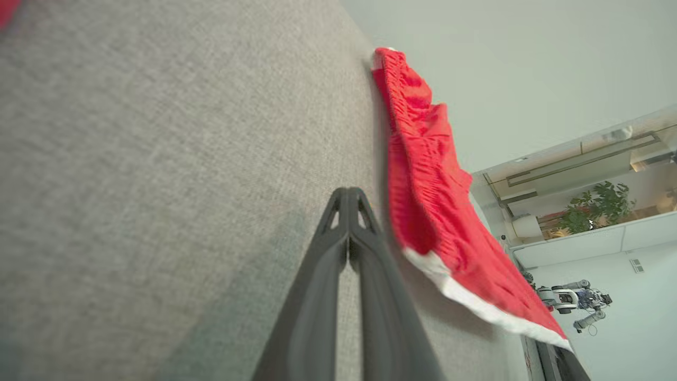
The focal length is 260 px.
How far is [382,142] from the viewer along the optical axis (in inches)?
7.67

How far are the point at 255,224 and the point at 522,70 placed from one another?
30.23 inches

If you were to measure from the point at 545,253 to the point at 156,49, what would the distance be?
3975mm

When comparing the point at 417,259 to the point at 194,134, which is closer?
the point at 194,134

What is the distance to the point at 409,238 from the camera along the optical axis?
0.158 m

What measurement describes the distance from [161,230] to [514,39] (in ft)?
2.430

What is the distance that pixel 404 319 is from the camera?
2.34 inches

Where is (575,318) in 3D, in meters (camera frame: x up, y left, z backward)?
(-1.387, -2.412, -2.497)

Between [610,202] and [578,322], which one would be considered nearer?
[578,322]

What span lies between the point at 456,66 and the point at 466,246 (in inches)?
23.28

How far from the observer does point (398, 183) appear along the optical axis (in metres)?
0.176

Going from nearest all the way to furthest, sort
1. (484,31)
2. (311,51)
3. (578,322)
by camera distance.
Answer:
(311,51)
(484,31)
(578,322)

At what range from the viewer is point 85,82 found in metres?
0.062

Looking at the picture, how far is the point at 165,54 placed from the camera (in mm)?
79

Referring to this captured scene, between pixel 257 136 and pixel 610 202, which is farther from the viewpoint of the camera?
pixel 610 202

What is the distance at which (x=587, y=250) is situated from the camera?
9.242 feet

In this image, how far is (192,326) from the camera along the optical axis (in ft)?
0.233

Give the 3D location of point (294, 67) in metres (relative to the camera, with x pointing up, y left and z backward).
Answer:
(0.058, 0.022, -0.132)

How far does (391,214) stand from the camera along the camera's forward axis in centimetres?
16.4

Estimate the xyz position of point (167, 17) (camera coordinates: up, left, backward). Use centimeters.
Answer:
(5.4, 5.5, -8.1)

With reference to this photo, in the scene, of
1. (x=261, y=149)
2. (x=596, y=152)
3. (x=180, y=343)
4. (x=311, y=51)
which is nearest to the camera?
(x=180, y=343)

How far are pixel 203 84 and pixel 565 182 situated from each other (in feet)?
15.681

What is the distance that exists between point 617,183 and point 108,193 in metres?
5.120
